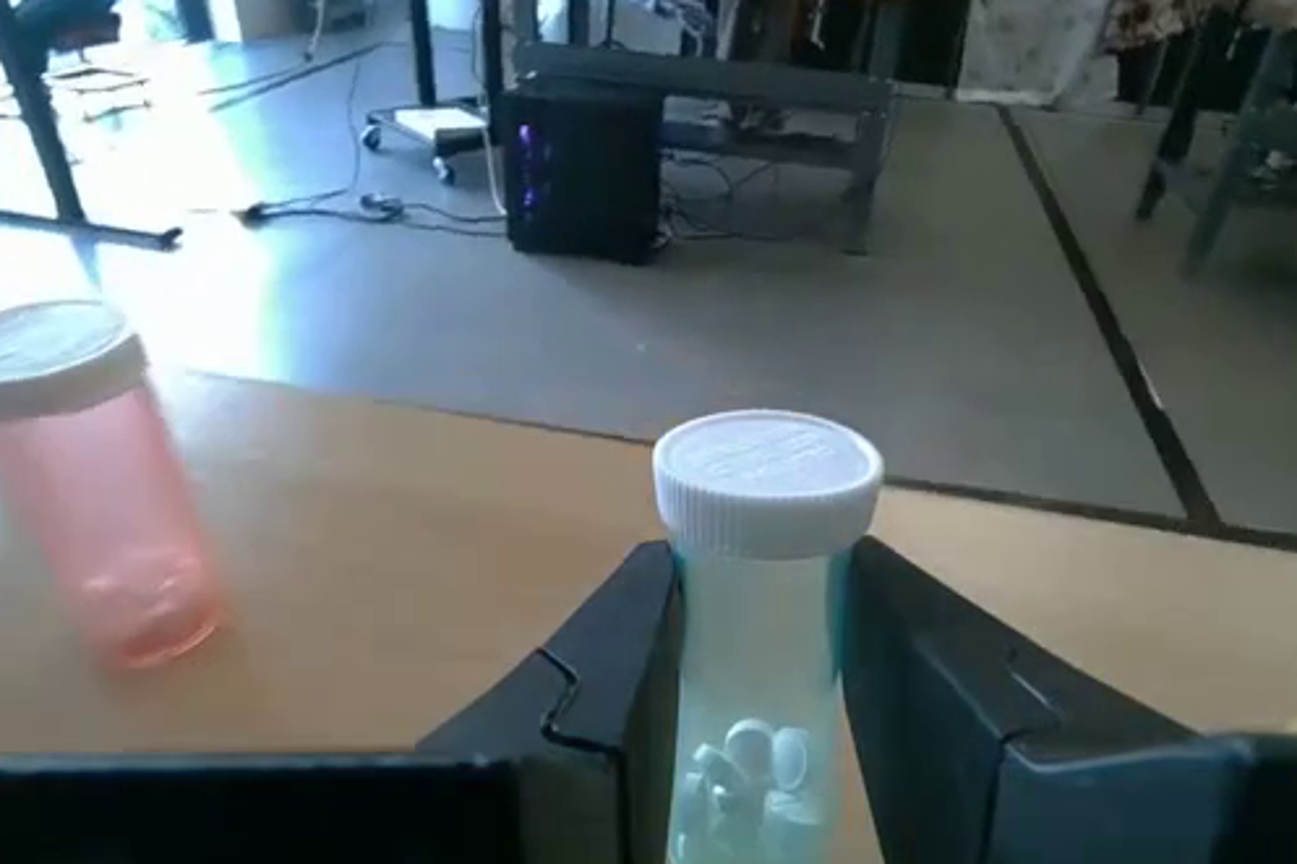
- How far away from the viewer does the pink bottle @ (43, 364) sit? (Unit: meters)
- 0.122 m
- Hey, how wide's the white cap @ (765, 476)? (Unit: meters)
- 0.025 m
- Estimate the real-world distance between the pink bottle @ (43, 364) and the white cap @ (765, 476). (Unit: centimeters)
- 10.7 cm
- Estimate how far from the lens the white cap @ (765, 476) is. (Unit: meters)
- 0.095 m
